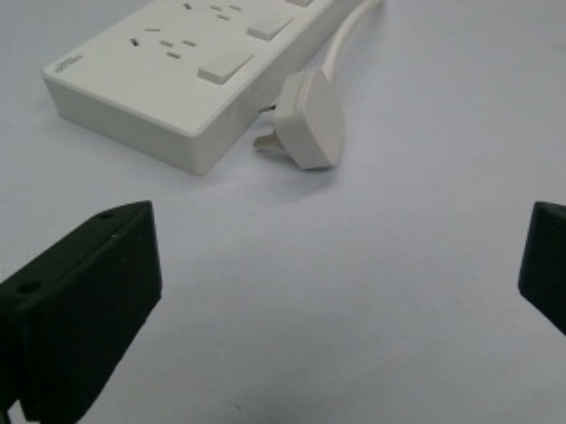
Checking: how far is the power strip seen at <173, 68> from my camera right now? Looks like 7.6 inches.
